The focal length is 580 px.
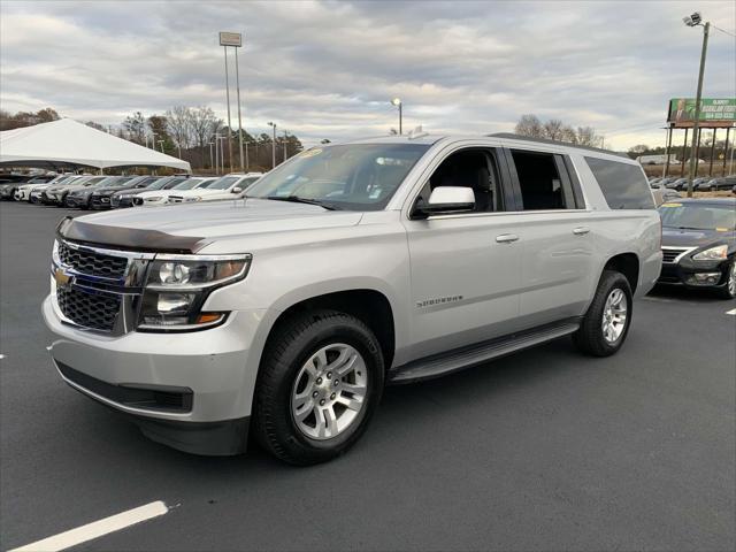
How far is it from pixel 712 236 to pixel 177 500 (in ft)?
28.8

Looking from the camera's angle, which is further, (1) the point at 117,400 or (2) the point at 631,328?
(2) the point at 631,328

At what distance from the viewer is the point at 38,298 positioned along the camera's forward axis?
764cm

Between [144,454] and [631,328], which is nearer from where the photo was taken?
[144,454]

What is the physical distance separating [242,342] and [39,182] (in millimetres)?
44001

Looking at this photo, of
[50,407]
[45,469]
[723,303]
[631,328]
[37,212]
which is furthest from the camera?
[37,212]

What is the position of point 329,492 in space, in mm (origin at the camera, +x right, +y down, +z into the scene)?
(-205, 1154, 3061)

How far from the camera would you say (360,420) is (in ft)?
11.4

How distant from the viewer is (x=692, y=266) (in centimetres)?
848

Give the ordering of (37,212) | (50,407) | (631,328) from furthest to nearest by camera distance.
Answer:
(37,212)
(631,328)
(50,407)

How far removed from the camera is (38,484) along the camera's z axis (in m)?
3.08

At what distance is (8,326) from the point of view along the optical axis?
243 inches

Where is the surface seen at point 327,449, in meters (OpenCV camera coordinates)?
(-0.23, 0.99, 3.29)

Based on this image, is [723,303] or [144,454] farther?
[723,303]

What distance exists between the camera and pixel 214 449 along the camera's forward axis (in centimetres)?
290

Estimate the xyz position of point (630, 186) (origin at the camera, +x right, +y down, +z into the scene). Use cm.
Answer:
(269, -91, 588)

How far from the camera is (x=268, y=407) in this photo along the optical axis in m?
2.98

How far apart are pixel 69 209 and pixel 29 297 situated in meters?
24.7

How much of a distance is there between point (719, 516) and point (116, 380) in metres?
3.07

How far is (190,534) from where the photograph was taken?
2684mm

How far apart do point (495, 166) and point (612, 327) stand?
7.65ft

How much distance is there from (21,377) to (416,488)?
3.40 meters

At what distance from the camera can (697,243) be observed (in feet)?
28.3
